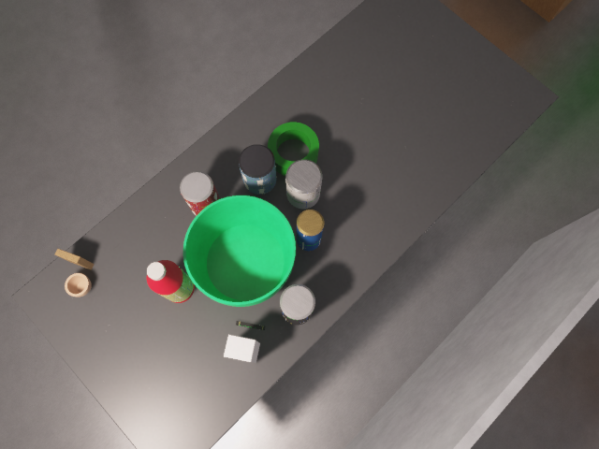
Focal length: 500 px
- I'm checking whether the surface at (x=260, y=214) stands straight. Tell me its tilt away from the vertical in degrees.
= 10
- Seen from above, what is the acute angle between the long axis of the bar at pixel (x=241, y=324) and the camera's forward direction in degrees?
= 82
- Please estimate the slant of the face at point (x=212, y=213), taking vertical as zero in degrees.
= 4
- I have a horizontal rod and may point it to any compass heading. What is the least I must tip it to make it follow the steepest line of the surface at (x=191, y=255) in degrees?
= 85
